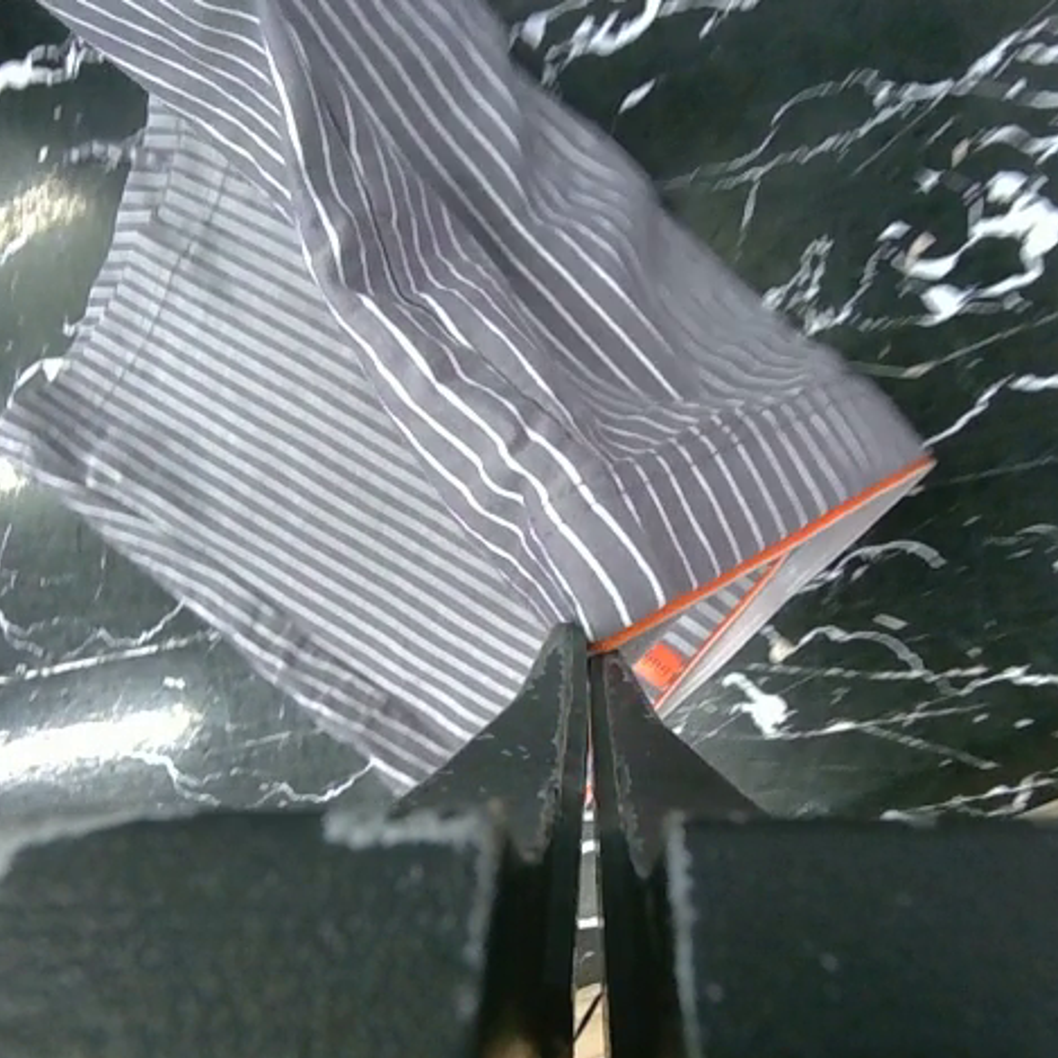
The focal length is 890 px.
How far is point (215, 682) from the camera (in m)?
0.301
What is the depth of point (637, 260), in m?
0.245
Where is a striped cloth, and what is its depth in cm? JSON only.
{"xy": [348, 472], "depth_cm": 28.6}
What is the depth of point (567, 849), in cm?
7.4
